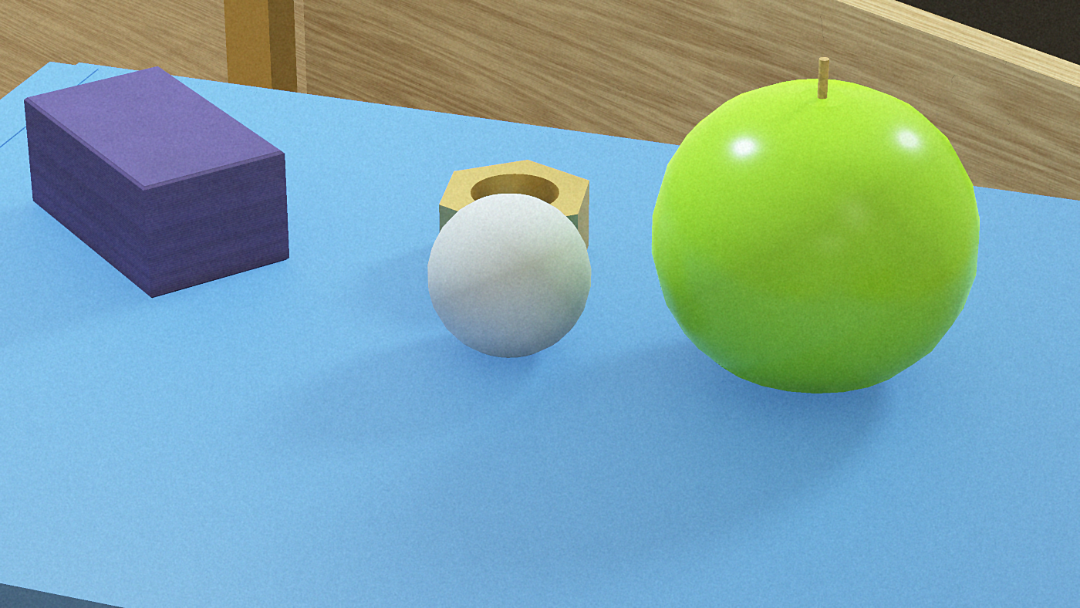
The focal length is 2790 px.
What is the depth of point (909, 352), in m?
0.69
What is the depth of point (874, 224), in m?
0.67
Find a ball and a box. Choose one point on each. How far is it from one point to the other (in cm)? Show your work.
Ball: pixel (509, 275), depth ≈ 70.3 cm
Box: pixel (157, 180), depth ≈ 74.7 cm
Difference across the image ≈ 9.8 cm
Depth difference = 74.7 - 70.3 = 4.4 cm
Total distance = √(difference across the image² + depth difference²) = √(9.8² + 4.4²) = 10.7 cm
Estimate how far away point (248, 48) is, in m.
2.77
